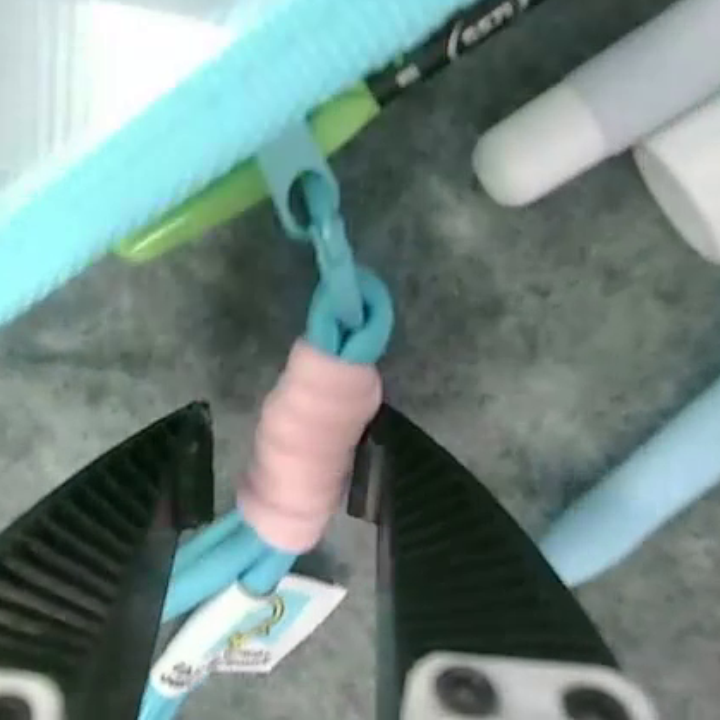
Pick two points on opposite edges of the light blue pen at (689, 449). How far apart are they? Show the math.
Physical size ≈ 1.3 cm
Opposite edges: (667, 424), (718, 484)
Apparent size = sqrt((718 - 667)^2 + (484 - 424)^2) = 79 px
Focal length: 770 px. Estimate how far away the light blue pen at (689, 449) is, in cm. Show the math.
Depth = focal length * physical size / apparent size = 770 * 1.3 / 79 = 12.7 cm
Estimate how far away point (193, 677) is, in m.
0.153
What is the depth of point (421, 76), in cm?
10.3
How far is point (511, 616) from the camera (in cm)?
8.6
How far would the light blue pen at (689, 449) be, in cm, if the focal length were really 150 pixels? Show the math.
Depth = focal length * physical size / apparent size = 150 * 1.3 / 79 = 2.5 cm
